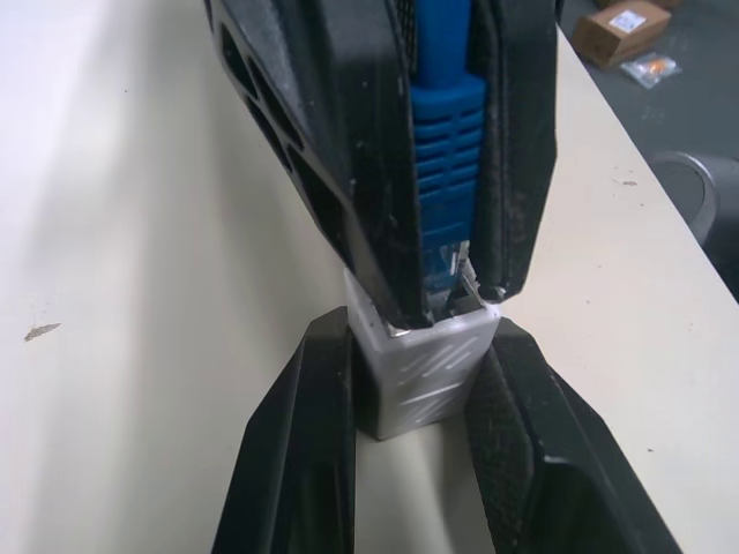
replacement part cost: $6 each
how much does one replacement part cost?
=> $6 each
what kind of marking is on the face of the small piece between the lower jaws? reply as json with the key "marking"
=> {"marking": "diagonal lines"}
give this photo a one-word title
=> connection
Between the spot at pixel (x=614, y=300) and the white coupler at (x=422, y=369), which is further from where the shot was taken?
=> spot at pixel (x=614, y=300)
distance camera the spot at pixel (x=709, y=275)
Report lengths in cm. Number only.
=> 11.8
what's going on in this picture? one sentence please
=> black gripper jaws hold a small white block on a pale tabletop while another black gripper holds a blue cable's plug at the top of it.
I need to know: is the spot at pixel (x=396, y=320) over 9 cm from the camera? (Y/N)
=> N
